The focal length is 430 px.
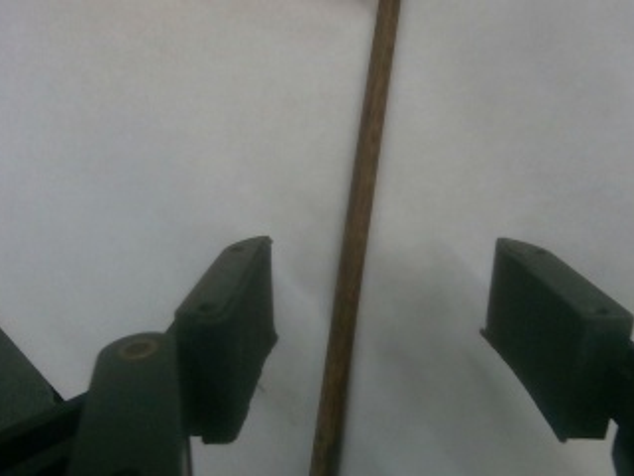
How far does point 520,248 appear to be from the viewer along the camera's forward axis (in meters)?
0.087

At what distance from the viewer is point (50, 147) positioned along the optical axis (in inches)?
5.29

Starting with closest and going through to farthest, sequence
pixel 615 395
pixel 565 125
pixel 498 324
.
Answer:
pixel 615 395, pixel 498 324, pixel 565 125

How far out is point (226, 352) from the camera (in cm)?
6.9

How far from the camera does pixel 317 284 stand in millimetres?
128

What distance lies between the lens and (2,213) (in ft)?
0.446

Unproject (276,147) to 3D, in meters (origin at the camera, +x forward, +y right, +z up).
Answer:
(0.128, -0.012, 0.027)

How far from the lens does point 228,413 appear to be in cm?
7.2

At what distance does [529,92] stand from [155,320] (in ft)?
0.426

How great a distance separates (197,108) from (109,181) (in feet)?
0.113

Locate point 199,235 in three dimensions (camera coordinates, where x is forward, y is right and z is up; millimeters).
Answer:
(131, -35, 1)

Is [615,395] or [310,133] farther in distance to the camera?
[310,133]

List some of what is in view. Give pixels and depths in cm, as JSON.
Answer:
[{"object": "thin brown chopstick", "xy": [359, 238], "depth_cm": 12.6}]

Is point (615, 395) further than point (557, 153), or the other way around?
point (557, 153)

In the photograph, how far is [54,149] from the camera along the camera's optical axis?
13.4cm

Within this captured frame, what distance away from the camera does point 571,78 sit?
121 millimetres

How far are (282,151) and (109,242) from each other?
59 mm

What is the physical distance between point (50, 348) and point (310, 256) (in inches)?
3.31
